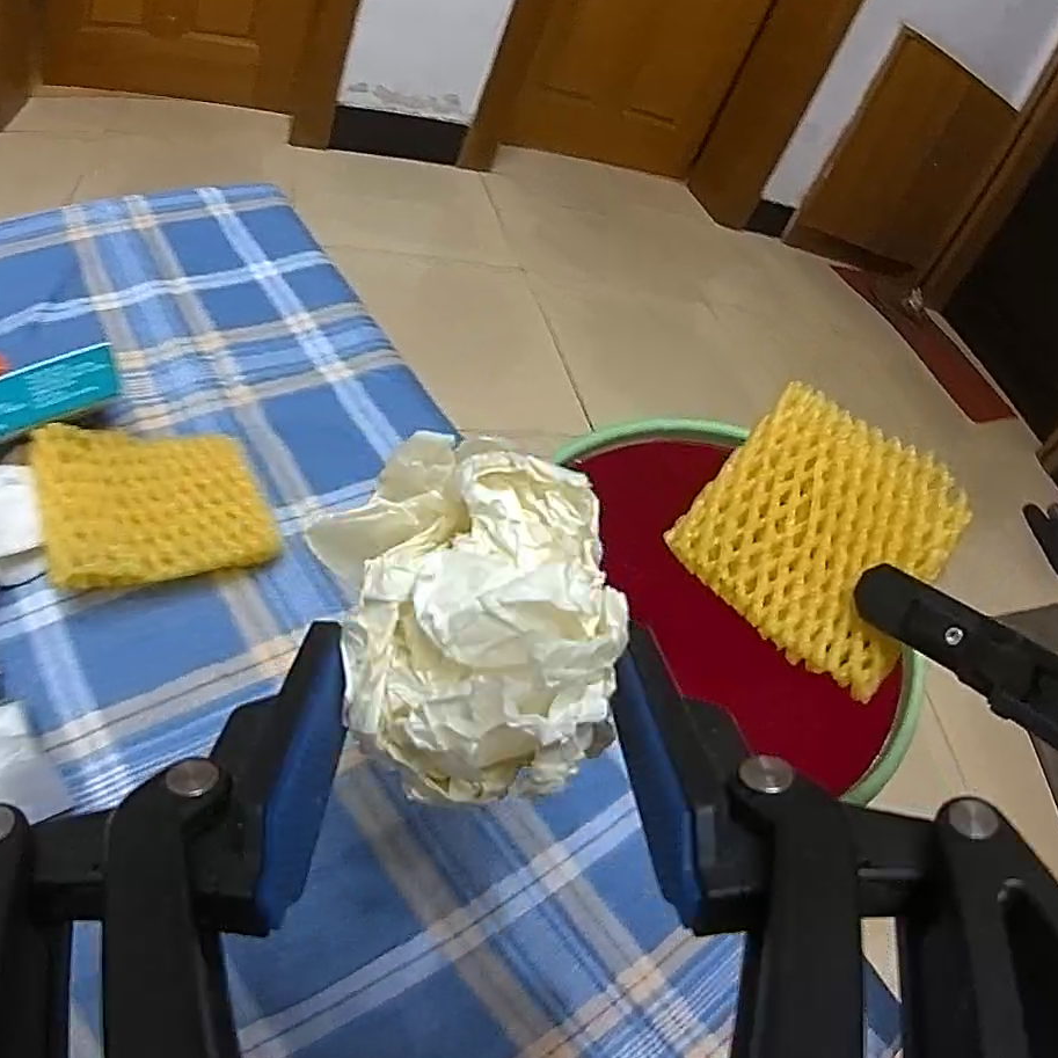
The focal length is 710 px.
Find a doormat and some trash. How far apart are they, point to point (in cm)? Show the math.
Doormat: pixel (932, 343), depth ≈ 214.5 cm
Trash: pixel (487, 626), depth ≈ 10.0 cm
Offset across the image ≈ 162.3 cm
Depth offset = 214.5 − 10.0 = 204.5 cm
Straight-line distance = √(offset across the image² + depth offset²) = √(162.3² + 204.5²) = 261.1 cm
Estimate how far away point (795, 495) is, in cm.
21.4
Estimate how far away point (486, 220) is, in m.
1.634
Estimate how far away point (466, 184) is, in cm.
174.2
